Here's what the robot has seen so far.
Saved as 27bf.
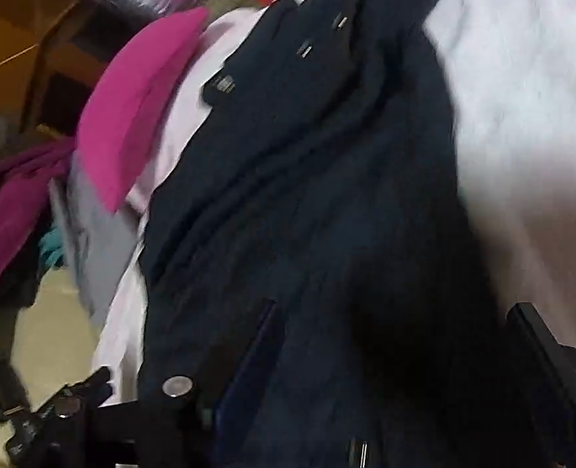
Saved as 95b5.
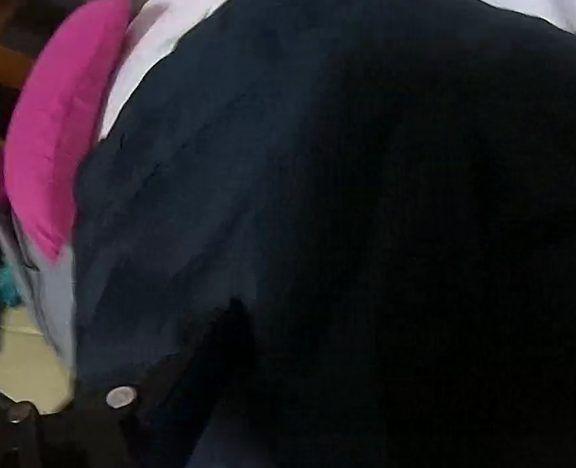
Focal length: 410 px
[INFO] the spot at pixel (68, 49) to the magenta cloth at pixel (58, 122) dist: 10 centimeters.
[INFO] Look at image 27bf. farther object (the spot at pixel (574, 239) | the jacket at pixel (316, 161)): The jacket at pixel (316, 161).
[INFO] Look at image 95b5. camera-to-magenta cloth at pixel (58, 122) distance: 48 centimeters.
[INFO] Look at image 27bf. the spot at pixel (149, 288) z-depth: 50 centimeters.
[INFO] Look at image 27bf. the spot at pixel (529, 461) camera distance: 11 centimeters.
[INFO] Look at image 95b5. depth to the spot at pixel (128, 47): 50 centimeters.
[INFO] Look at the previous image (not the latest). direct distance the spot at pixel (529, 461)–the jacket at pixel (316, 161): 22 centimeters.
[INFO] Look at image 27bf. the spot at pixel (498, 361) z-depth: 14 centimeters.
